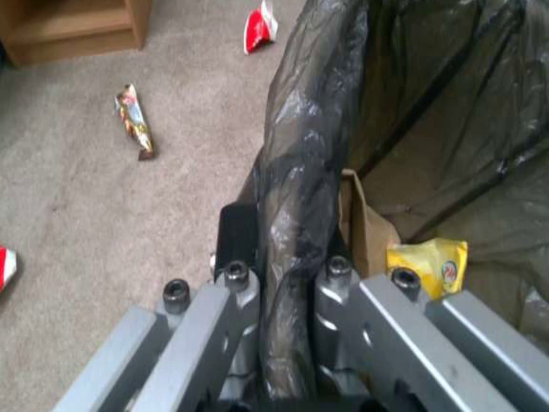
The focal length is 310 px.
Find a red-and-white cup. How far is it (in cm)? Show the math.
Location: (260, 23)
Opposite edges: (245, 24), (278, 26)
Size in pixels = √((278 − 245)² + (26 − 24)²) = 33 px
Actual size ≈ 9.7 cm
Distance = focal length × actual size / size in pixels = 310 × 9.7 / 33 = 91.1 cm
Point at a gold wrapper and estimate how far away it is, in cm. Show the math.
Location: (136, 121)
Opposite edges: (122, 90), (146, 158)
Size in pixels = √((146 − 122)² + (158 − 90)²) = 72 px
Actual size ≈ 17.5 cm
Distance = focal length × actual size / size in pixels = 310 × 17.5 / 72 = 75.3 cm
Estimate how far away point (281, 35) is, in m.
0.918
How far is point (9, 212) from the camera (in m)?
0.667
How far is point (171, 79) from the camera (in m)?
0.860
